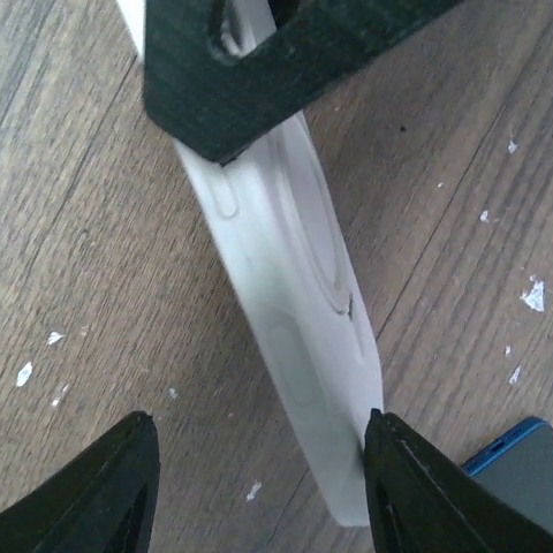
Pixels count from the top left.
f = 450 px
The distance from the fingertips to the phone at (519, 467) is 211 millimeters.
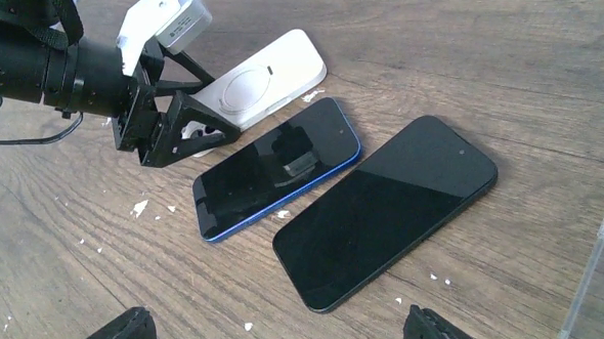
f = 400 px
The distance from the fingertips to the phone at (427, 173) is 197 millimeters.
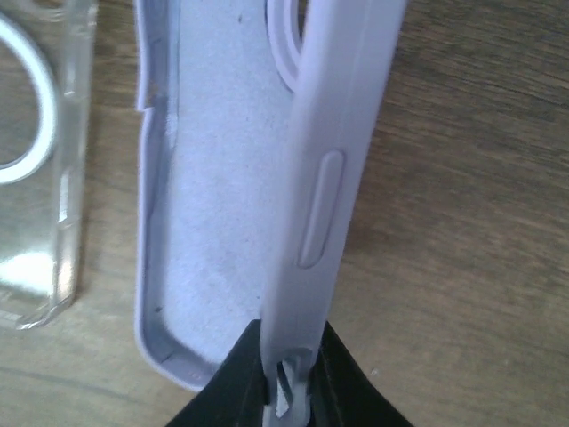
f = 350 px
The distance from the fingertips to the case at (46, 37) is 117 millimeters.
